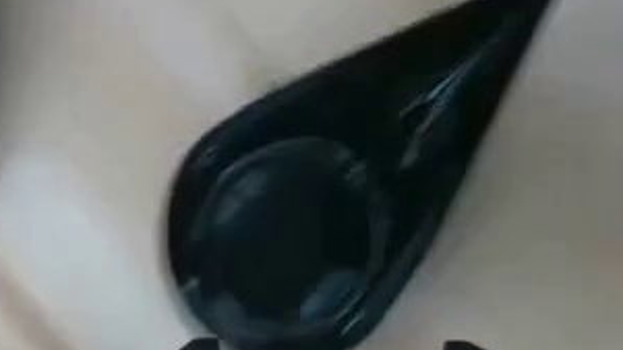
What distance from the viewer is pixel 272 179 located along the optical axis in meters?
0.131

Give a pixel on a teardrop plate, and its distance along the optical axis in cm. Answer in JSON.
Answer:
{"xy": [317, 216], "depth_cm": 12.8}

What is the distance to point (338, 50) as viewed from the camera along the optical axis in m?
0.135

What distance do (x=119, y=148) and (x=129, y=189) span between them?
1.0 centimetres

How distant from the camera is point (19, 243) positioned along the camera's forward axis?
0.579 feet

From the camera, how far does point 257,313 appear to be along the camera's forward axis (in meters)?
0.137

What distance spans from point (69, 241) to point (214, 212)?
0.055 metres

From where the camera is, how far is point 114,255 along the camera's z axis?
165 millimetres

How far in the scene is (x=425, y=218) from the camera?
0.122m

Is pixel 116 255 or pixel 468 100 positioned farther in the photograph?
pixel 116 255

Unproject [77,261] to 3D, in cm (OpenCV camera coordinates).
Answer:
(-6.1, 2.2, 17.0)

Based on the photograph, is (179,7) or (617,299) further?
(179,7)

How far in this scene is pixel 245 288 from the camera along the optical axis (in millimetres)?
136

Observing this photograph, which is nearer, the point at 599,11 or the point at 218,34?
the point at 599,11

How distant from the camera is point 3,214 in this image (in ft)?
0.580

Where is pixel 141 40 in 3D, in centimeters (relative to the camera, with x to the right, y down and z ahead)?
(-3.8, -2.9, 15.1)

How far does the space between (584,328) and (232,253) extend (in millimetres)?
69

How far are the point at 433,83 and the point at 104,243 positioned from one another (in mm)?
92
